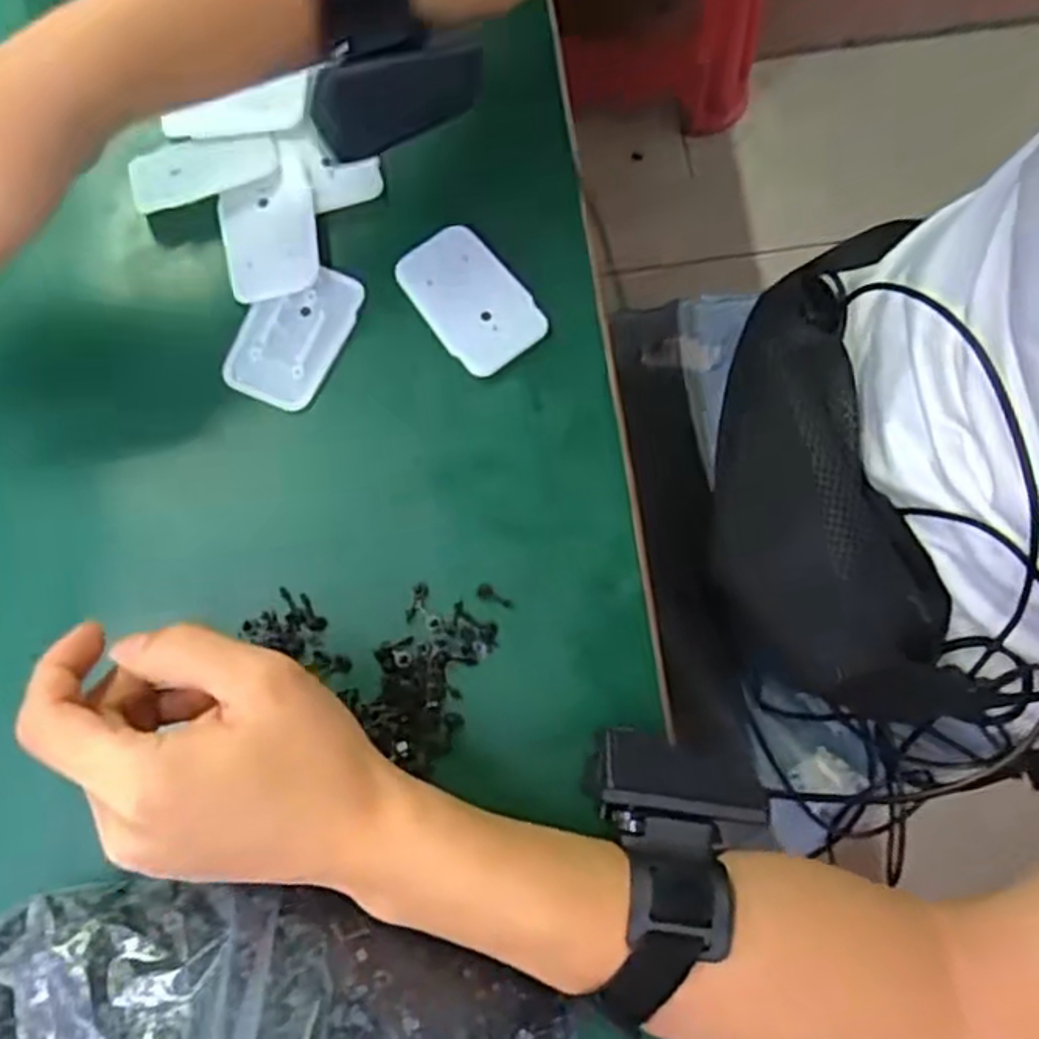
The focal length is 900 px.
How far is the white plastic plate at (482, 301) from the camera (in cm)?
41.0
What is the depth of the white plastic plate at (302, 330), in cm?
40.9
